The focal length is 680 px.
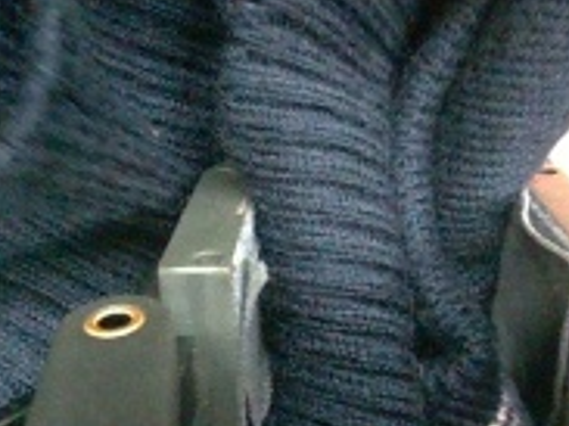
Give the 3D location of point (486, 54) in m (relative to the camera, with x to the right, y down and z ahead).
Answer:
(0.029, -0.023, 0.097)

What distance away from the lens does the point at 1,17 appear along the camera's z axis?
119 millimetres

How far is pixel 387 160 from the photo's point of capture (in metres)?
0.096

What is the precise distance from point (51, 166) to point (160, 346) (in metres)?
0.060

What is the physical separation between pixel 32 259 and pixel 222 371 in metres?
0.060

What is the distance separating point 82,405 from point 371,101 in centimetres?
5.7

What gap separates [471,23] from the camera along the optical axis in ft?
0.319

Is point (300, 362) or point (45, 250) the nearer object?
point (300, 362)

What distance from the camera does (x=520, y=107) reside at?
3.75 inches

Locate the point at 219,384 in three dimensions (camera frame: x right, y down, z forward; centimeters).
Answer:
(-0.7, 2.0, 7.8)

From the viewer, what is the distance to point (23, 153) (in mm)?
119

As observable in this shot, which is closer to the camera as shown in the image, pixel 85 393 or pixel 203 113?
pixel 85 393

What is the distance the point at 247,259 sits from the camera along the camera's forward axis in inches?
3.38

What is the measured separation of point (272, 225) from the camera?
9.2 cm

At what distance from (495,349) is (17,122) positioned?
8.7cm

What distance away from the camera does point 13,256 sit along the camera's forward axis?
12.4cm

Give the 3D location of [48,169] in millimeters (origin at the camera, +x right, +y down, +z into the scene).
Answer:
(-41, -7, 120)

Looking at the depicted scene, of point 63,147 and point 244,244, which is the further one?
point 63,147

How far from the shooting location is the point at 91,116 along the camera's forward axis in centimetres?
11.8

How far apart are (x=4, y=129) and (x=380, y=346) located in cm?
7.7

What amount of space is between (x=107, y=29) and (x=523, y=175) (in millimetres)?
72

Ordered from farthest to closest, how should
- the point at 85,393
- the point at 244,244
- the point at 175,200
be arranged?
the point at 175,200
the point at 244,244
the point at 85,393

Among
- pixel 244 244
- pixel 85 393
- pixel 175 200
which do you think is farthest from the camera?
pixel 175 200
